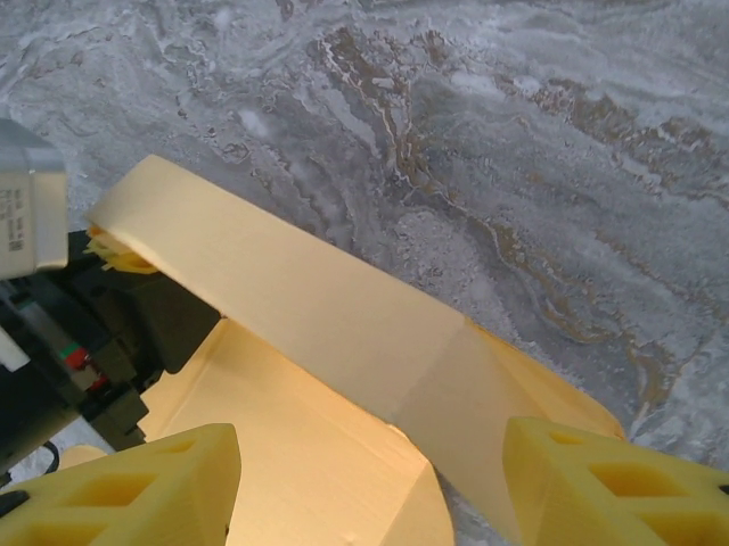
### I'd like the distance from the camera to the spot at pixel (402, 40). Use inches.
12.2 inches.

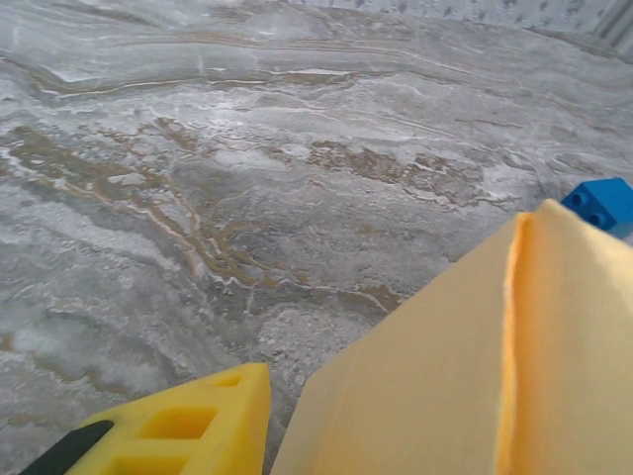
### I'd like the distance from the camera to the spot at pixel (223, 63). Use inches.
10.6 inches.

